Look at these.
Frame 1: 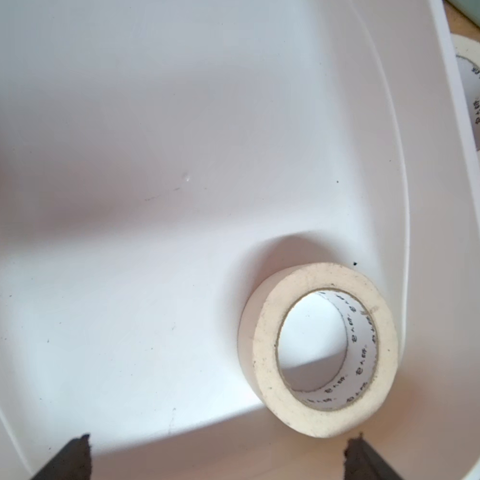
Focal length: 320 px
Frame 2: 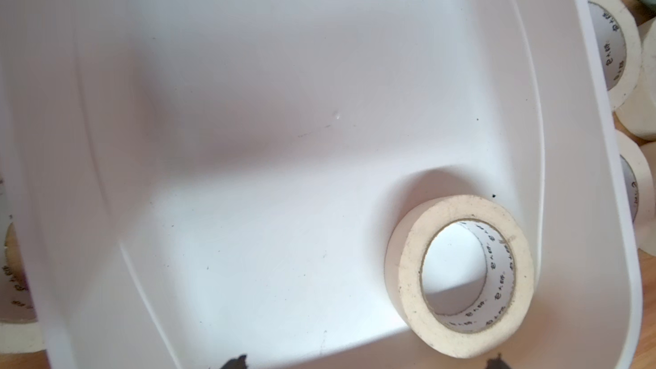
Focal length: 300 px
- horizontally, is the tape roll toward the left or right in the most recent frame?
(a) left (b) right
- (b) right
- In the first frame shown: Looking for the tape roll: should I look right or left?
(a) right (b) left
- (a) right
